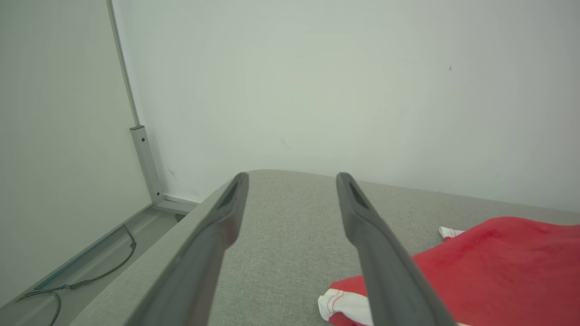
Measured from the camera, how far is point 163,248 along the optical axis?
0.31 metres

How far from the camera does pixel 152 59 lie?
0.65 meters

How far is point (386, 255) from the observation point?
0.06 meters

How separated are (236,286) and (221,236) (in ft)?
0.64

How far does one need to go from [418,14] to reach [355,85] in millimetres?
186

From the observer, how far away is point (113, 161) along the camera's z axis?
2.111ft

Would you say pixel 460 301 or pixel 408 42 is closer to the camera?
pixel 460 301

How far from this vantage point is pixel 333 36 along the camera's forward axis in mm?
503

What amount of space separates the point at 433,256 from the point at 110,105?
812 millimetres

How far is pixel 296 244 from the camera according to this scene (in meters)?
0.28

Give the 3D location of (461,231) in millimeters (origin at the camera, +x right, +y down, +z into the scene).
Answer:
(234, 102, 293)

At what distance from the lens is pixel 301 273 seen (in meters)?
0.24

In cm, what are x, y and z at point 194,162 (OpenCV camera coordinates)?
(-32.7, 1.8, 75.1)

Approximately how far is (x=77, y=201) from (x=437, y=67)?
37.42 inches

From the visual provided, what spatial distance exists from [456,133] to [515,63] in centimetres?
17.7

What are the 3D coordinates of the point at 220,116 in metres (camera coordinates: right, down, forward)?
(-0.206, -0.121, 0.657)

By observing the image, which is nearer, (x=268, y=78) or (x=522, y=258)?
(x=522, y=258)

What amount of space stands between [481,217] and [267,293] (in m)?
0.35

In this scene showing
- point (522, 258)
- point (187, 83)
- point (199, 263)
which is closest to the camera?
point (199, 263)

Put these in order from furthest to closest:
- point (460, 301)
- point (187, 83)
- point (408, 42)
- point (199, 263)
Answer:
point (187, 83)
point (408, 42)
point (460, 301)
point (199, 263)

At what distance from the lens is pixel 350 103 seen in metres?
0.55

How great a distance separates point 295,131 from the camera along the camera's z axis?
611 mm

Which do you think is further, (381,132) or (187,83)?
(187,83)
